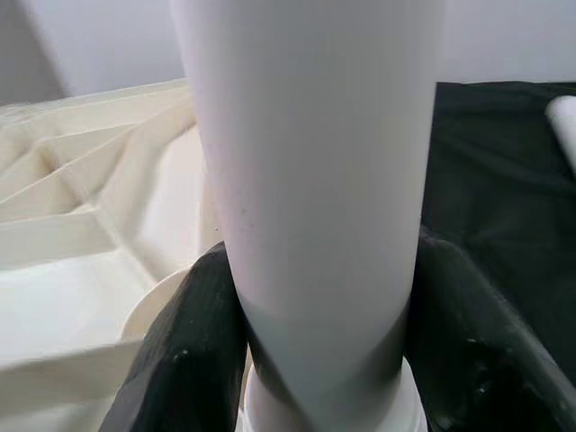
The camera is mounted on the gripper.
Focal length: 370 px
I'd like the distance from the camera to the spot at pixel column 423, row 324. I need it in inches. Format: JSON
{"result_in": 2.7}
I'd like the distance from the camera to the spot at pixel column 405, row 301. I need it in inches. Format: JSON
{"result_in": 2.5}
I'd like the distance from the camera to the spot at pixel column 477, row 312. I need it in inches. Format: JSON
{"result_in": 2.3}
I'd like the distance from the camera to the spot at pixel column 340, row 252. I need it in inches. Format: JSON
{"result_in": 2.1}
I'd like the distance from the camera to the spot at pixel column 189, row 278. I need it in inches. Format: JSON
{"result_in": 2.7}
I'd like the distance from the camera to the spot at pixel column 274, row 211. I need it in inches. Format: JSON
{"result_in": 2.0}
